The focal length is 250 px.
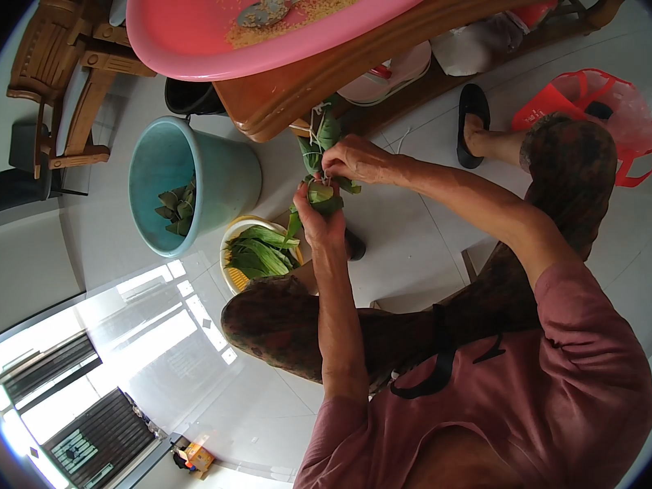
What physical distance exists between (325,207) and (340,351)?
22.0 centimetres

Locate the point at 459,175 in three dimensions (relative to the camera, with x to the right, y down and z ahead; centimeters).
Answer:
(15.7, -8.1, 25.8)

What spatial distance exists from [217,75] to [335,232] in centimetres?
27.8

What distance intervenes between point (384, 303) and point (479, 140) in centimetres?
52.1

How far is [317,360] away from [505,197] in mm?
361

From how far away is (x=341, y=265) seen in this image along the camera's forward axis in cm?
37.8

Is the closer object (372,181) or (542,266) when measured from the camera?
(542,266)

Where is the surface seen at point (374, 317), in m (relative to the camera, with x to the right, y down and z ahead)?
(0.083, 0.129, 0.421)

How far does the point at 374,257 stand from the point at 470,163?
0.368 meters

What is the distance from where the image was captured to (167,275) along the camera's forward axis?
4234mm

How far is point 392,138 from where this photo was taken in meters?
0.612

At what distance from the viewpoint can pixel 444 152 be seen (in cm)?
56.5

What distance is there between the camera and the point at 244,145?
67.8cm

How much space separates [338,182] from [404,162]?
139mm

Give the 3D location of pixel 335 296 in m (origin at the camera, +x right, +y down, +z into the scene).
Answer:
(0.013, 0.077, 0.367)

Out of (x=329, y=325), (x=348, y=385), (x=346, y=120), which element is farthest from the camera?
(x=346, y=120)

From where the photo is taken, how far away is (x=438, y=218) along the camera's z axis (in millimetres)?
626

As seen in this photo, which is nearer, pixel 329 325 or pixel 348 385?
pixel 348 385

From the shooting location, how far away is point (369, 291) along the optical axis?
73.4 cm

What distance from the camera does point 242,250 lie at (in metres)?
0.779

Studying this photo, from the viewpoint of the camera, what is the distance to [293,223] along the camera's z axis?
1.276ft

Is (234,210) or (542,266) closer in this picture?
(542,266)

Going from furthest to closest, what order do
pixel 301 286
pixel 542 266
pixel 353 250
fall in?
pixel 353 250 > pixel 301 286 > pixel 542 266
